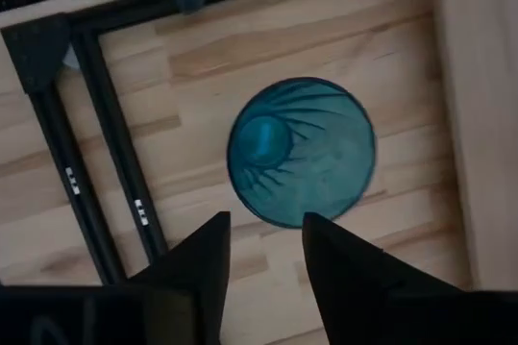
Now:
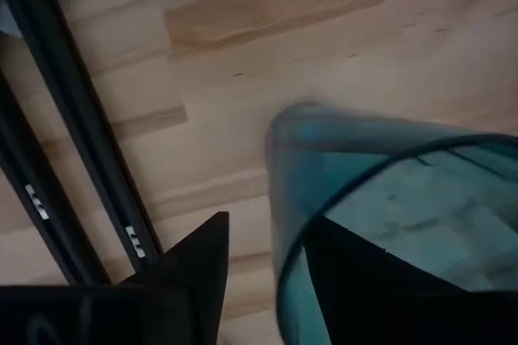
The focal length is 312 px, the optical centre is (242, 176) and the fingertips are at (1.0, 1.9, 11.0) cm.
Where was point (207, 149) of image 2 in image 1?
[195, 145]
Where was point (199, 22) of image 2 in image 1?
[191, 62]
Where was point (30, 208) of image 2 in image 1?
[68, 185]
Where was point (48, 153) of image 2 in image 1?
[83, 148]
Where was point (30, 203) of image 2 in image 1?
[68, 183]
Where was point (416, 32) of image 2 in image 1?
[330, 68]
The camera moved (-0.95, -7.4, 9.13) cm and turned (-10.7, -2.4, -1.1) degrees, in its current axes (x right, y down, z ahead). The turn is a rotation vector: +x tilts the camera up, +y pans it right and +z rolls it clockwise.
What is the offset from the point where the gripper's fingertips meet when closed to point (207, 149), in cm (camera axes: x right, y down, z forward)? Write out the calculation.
Match in image 1: (195, 145)
Lens distortion: small
Corrected for the turn = (195, 145) rotated by (10.7, 2.4, 1.1) degrees = (208, 84)
Disparity in y = 84 - 149 = -65 px
Pixels from centre = 84 - 176 = -92 px
Depth = (focal length * move down - pixels from centre * move ahead) / disparity = (312 * (-7.4) - (-92) * 9.13) / (-65) = (-2308.8 - (-839.96)) / (-65) = -1468.84 / (-65) = 22.6 cm
Right of the camera = (x - centre x) * depth / focal length = (207 - 242) * 22.6 / 312 = -2.5 cm
Down from the camera = (y - centre y) * depth / focal length = (149 - 176) * 22.6 / 312 = -2.0 cm
From the fingertips = (right, down, depth) - fingertips = (-2.5, -2.0, 22.6) - (1.0, 1.9, 11.0) = (-3.5, -3.9, 11.6) cm
Would the fingertips close on that exact spot? no
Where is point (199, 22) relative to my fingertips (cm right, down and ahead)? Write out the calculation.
Match in image 1: (191, 62)
Lens distortion: small
Corrected for the turn = (191, 62) rotated by (10.7, 2.4, 1.1) degrees = (203, -10)
Disparity in y = -10 - 22 = -32 px
Pixels from centre = -10 - 176 = -186 px
Depth = (focal length * move down - pixels from centre * move ahead) / disparity = (312 * (-7.4) - (-186) * 9.13) / (-32) = (-2308.8 - (-1698.18)) / (-32) = -610.62 / (-32) = 19.1 cm
Right of the camera = (x - centre x) * depth / focal length = (199 - 242) * 19.1 / 312 = -2.6 cm
Down from the camera = (y - centre y) * depth / focal length = (22 - 176) * 19.1 / 312 = -9.4 cm
From the fingertips = (right, down, depth) - fingertips = (-2.6, -9.4, 19.1) - (1.0, 1.9, 11.0) = (-3.6, -11.3, 8.1) cm
Would the fingertips close on that exact spot? no
